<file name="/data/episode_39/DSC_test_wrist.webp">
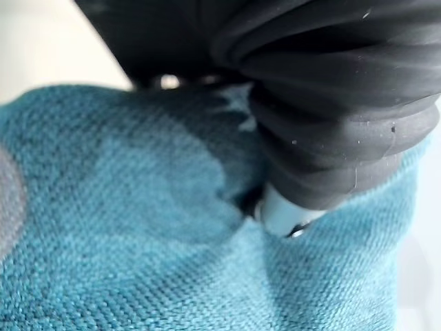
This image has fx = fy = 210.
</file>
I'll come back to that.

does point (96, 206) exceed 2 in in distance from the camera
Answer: yep
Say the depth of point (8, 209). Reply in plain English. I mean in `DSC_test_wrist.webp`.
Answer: Somewhere near 2.9 in.
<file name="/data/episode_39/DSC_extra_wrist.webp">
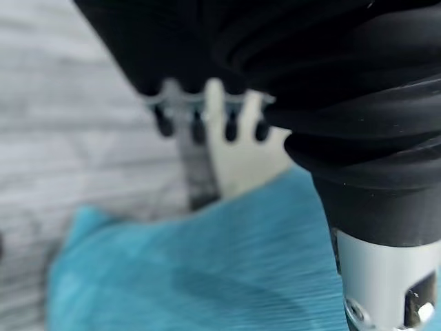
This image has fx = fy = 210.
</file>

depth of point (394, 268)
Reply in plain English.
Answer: Roughly 3.2 in from the viewpoint.
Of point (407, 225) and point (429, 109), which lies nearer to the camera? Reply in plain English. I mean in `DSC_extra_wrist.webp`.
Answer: Looks like point (429, 109).
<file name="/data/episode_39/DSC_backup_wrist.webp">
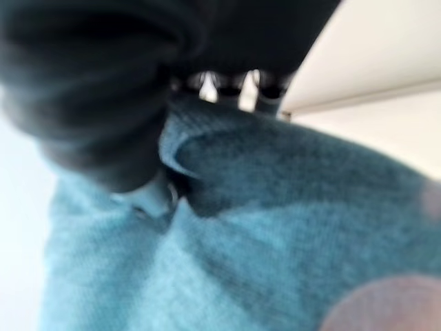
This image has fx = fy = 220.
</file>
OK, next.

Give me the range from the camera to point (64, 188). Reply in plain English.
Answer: Its depth is about 4.5 in.
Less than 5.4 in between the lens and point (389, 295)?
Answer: yep
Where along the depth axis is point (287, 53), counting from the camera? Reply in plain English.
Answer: About 3.0 in from the camera.
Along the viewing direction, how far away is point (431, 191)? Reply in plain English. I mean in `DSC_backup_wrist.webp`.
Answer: 3.2 in, roughly.
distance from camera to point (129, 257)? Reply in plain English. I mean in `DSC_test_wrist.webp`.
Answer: About 3.5 in from the camera.
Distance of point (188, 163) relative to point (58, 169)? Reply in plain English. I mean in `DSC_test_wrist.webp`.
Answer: Approximately 1.8 in.
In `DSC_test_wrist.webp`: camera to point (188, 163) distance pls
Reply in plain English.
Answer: Close to 3.4 in.
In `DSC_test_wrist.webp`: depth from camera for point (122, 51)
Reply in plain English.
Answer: Depth: 3.2 in.
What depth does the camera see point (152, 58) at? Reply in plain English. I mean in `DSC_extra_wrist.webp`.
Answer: It's 3.0 in away.
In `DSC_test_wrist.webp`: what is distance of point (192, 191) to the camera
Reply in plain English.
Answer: Its depth is about 3.6 in.
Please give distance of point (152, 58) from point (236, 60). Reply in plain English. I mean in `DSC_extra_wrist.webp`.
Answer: I'd say 1.3 in.
